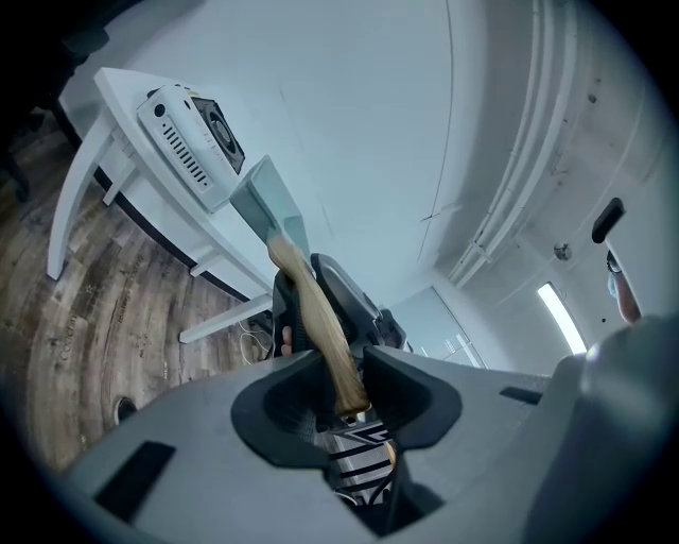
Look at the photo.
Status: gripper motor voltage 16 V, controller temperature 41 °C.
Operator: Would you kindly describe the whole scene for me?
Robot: A gripper holds a tool with a wooden grip and a greyish rectangular end in a pale room. A white table to the left carries a white portable stove, and the floor has a brown plank pattern. Pipes run along the upper part of the room, a bright light glows on the right, and part of a person's arm is visible there.
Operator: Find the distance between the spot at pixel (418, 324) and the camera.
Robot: Approx. 2.34 meters.
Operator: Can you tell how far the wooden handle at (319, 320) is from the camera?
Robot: Approx. 0.10 meters.
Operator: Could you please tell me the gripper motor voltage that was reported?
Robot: 16 V
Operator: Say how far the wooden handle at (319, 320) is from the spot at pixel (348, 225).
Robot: Approx. 1.23 meters.
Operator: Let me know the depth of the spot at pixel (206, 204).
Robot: Approx. 0.26 meters.
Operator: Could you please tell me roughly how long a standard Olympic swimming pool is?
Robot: A standard Olympic swimming pool is 50 metres long.
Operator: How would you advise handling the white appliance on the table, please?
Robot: Keep it level and check it's off and cool.
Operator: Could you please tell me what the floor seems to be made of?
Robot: It seems to be made of wood or wood-look planks.
